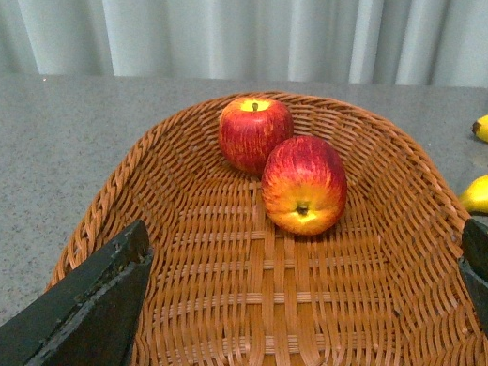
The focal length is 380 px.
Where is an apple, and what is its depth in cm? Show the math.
Location: (304, 180)
Edges: (304, 135), (304, 235)
Apparent size = 235 - 135 = 100 px
True size: about 7.4 cm
Depth = focal length * true size / apparent size = 380 * 7.4 / 100 = 28.1 cm
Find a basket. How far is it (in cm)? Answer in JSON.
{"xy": [371, 291], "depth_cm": 24.8}
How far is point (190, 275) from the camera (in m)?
0.259
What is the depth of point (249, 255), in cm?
27.6
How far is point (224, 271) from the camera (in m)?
0.262
